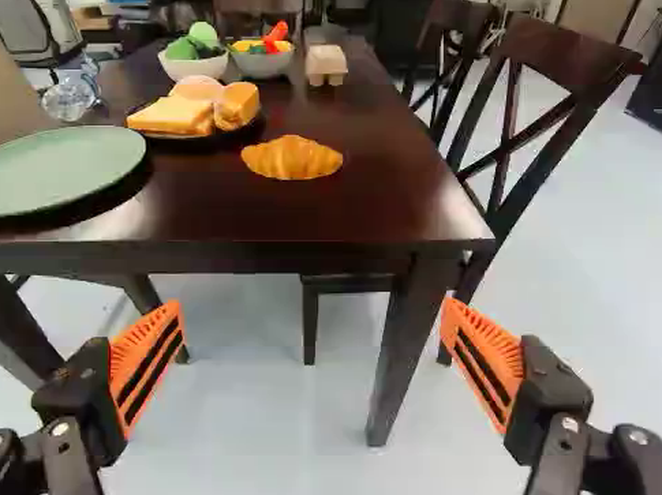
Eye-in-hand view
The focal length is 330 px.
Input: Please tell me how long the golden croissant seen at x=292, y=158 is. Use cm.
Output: About 14.5 cm, I think.
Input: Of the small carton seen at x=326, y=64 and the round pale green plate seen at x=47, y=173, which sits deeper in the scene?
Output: The small carton is the farther one.
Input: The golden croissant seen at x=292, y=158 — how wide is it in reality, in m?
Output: Something like 0.060 m.
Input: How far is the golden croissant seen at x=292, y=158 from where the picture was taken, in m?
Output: Estimated at 0.438 m.
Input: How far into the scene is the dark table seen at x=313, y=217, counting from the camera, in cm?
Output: The camera is 38.9 cm from the dark table seen at x=313, y=217.
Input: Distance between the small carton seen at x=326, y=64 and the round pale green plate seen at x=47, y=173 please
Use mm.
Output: It's about 588 mm.
